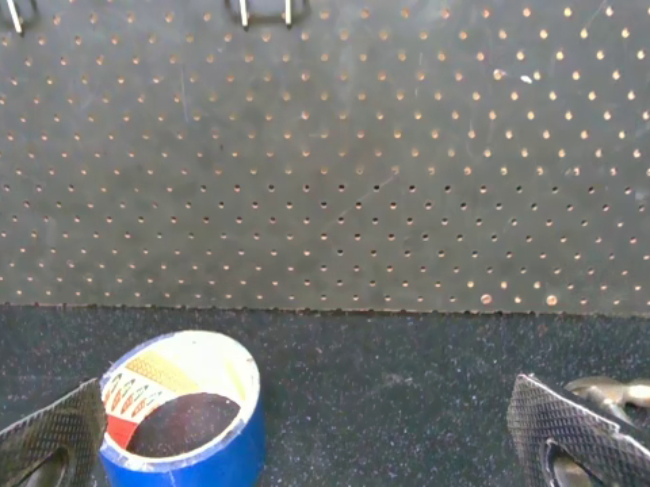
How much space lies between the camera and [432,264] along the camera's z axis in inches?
13.69

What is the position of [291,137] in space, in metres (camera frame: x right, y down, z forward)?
(-0.024, -0.076, 0.317)

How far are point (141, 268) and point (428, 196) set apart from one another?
23.7cm

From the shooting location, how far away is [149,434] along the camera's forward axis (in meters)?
0.262

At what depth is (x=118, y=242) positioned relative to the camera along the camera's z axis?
35.4 centimetres

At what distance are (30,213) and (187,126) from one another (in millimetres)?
153

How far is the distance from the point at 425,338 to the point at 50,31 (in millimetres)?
348

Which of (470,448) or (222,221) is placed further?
(222,221)

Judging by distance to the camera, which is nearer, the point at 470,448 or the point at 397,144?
the point at 470,448

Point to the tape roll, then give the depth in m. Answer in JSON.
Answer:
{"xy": [182, 407], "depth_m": 0.279}

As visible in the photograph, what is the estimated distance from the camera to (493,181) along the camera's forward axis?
0.323 meters

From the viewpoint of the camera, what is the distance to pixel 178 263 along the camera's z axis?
35.8 centimetres

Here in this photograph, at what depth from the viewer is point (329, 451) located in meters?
0.257

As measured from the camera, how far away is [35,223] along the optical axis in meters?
0.350

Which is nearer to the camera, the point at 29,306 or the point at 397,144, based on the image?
the point at 397,144

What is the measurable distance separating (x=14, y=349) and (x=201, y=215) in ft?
0.581

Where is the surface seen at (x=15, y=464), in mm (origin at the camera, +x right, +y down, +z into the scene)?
(-48, 35, 66)

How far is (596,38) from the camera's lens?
287 millimetres
